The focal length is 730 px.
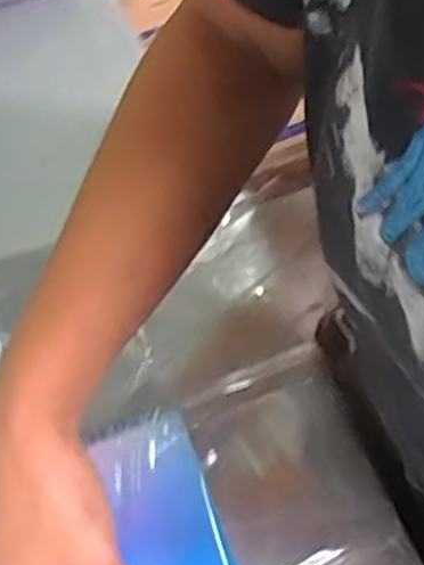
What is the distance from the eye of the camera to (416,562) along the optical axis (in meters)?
0.412

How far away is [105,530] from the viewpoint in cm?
31.4

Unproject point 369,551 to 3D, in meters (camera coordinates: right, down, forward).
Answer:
(0.084, 0.144, 0.417)

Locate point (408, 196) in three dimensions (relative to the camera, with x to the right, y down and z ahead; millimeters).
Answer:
(60, -27, 227)

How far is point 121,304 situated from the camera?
0.317 metres

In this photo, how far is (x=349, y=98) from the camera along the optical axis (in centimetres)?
24.8

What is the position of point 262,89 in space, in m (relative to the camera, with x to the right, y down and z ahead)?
(0.023, -0.089, 0.330)

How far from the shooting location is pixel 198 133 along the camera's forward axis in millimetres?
318

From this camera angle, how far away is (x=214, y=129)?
322mm

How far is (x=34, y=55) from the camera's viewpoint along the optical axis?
62.5 cm

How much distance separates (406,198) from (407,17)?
5.6cm

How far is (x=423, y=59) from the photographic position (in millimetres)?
200

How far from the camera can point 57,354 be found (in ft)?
1.001
